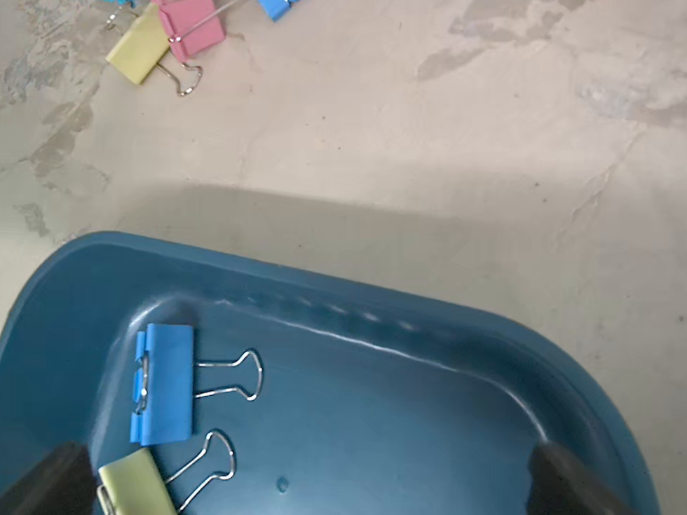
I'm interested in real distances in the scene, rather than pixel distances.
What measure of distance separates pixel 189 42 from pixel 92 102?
0.092 meters

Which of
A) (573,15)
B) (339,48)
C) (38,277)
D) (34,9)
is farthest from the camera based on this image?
(34,9)

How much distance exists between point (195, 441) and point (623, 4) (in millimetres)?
281

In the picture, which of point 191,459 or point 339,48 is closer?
point 191,459

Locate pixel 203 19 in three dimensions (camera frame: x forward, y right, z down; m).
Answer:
(0.271, -0.086, -0.136)

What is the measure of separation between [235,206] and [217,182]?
0.020 metres

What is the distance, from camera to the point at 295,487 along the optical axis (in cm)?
21.9

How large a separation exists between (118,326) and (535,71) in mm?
242

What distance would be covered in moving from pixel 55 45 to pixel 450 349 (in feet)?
1.159

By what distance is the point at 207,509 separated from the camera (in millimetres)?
228

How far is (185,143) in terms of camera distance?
28.1cm

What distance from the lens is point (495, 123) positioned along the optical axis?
0.746ft

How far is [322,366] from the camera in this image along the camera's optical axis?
0.226 meters

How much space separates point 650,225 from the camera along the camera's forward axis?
20.2cm

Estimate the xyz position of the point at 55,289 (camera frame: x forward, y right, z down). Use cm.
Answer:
(20.9, -13.2, 1.3)

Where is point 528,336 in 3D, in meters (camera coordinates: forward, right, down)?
(0.146, 0.053, 0.021)

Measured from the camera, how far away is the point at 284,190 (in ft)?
0.833

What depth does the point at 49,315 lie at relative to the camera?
0.211 meters

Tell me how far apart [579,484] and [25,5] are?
1.547 ft

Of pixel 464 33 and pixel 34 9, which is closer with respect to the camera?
pixel 464 33

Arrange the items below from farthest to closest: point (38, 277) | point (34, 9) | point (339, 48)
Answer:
point (34, 9) > point (339, 48) > point (38, 277)

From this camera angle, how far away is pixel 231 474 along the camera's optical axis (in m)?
0.227

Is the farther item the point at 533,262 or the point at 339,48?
the point at 339,48
